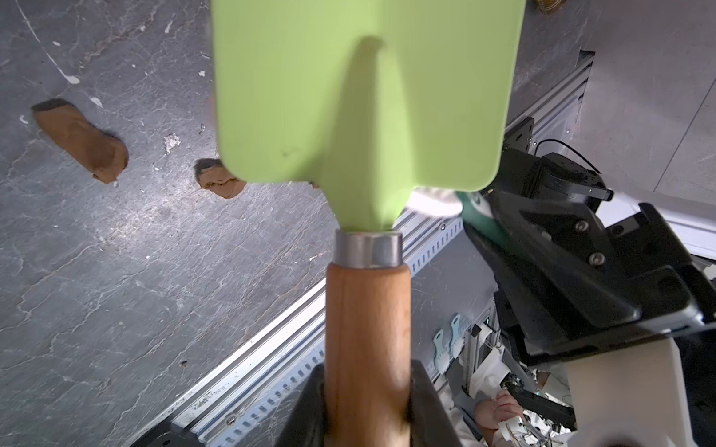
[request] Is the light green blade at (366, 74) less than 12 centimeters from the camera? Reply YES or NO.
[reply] YES.
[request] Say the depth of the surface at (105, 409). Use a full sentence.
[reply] The surface at (105, 409) appears at a camera distance of 24.5 centimeters.
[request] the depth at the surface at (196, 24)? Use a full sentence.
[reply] The distance from the camera to the surface at (196, 24) is 17.1 centimeters.
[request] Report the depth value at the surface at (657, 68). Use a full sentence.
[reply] The surface at (657, 68) has a depth from the camera of 48.1 centimeters.
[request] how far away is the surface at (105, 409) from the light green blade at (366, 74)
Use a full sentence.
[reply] The light green blade at (366, 74) and the surface at (105, 409) are 31.6 centimeters apart.
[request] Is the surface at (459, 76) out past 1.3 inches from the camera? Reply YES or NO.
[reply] YES.
